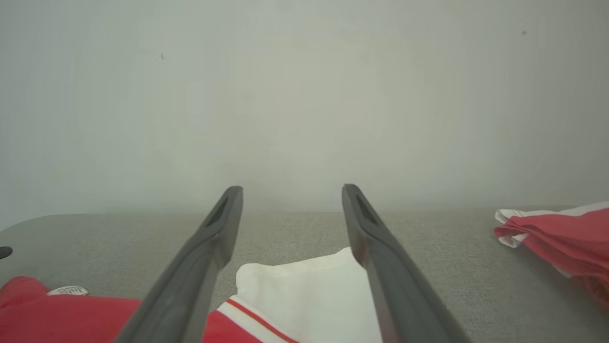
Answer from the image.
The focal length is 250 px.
Operator: please estimate depth for the point at (x=41, y=6)
Measure in cm. Format: JSON
Robot: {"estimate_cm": 46.1}
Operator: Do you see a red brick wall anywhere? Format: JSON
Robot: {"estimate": false}
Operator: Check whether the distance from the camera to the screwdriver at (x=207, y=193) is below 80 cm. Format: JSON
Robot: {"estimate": null}
